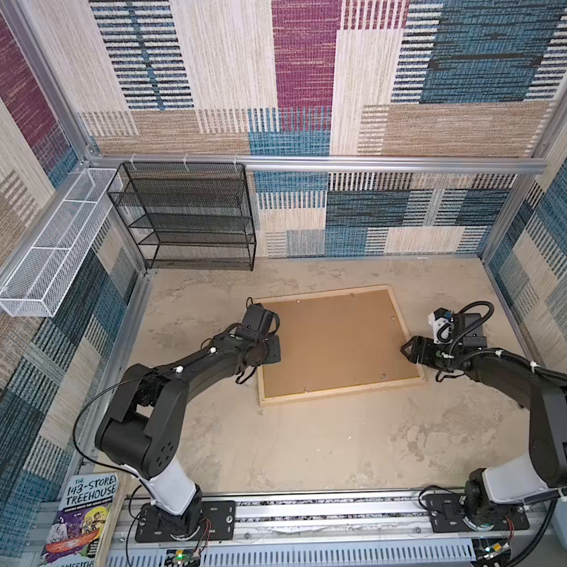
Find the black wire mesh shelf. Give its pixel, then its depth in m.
(179, 215), 1.124 m
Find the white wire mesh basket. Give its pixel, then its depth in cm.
(81, 213), 87.3 cm
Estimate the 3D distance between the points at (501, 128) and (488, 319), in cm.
53.4
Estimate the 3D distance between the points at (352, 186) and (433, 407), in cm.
65.3
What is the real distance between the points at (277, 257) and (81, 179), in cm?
61.3
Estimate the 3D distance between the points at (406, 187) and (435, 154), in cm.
12.2
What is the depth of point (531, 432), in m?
0.500
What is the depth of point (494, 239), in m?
1.214
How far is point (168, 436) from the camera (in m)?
0.478
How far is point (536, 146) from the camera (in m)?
0.957
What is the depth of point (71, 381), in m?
0.878
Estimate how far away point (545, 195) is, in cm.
97.2
